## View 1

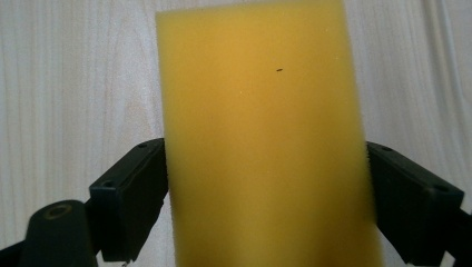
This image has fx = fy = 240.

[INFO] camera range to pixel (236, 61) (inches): 2.8
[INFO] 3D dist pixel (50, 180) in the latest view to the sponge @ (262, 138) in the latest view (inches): 4.4
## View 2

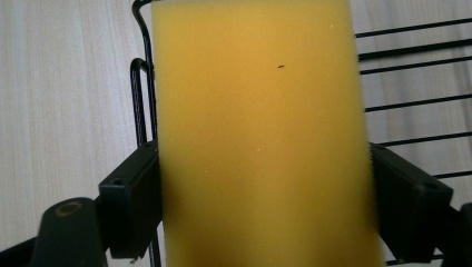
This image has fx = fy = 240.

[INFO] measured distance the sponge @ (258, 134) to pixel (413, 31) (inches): 5.6
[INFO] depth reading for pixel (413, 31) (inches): 5.8
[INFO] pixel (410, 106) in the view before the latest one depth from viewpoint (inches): 4.6
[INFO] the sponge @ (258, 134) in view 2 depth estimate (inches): 2.7
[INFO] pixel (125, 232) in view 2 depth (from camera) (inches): 2.6
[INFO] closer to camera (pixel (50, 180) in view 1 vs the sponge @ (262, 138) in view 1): sponge @ (262, 138) in view 1
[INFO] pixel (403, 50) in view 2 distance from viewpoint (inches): 5.8
